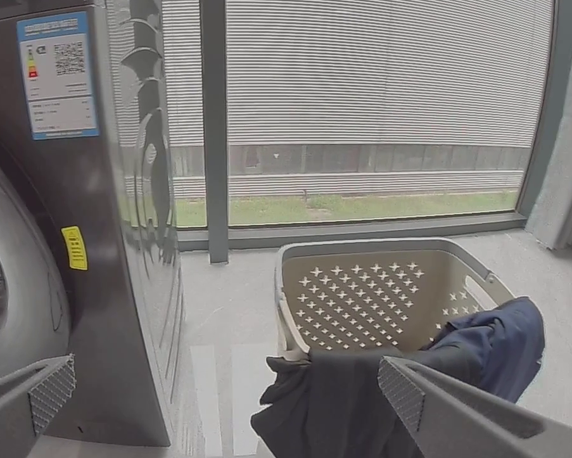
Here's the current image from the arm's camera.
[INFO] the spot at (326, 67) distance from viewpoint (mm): 1017
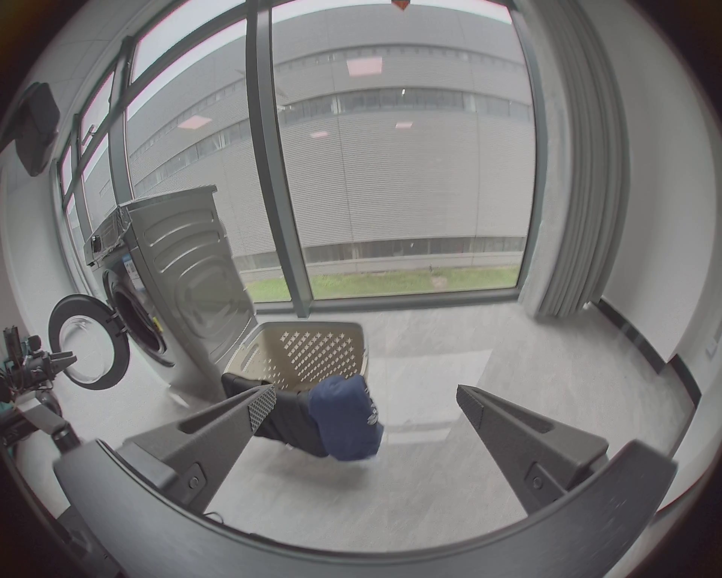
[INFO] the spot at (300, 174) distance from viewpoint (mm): 910
